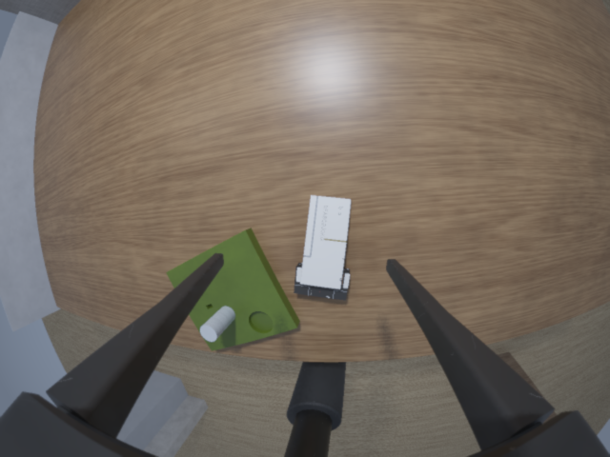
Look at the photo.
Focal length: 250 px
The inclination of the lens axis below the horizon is 76 deg.
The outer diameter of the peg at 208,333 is 0.023 m.
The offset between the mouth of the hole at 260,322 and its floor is 0.007 m.
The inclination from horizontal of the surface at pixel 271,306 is 0 deg.
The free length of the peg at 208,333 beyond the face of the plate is 0.052 m.
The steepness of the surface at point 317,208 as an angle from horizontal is 13 deg.
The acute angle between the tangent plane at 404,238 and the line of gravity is 90 deg.
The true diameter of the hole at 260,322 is 0.033 m.
